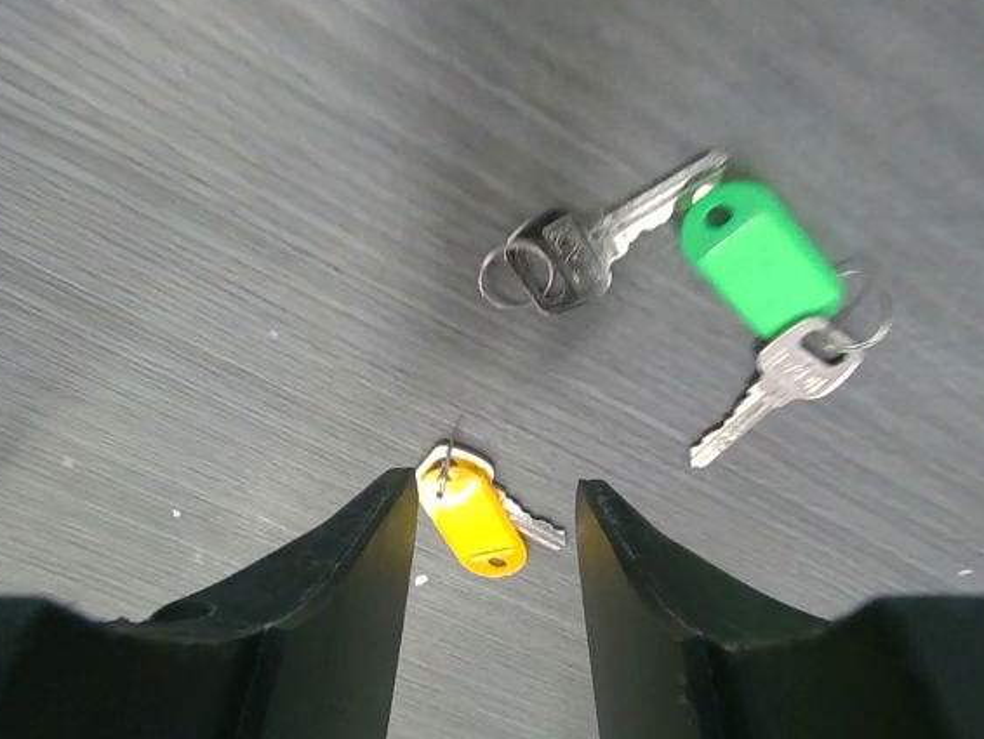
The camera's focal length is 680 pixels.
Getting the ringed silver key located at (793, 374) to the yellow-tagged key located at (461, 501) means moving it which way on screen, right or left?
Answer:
left
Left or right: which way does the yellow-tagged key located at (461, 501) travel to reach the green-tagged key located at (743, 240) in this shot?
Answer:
right
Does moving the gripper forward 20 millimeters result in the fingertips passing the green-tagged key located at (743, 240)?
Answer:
no
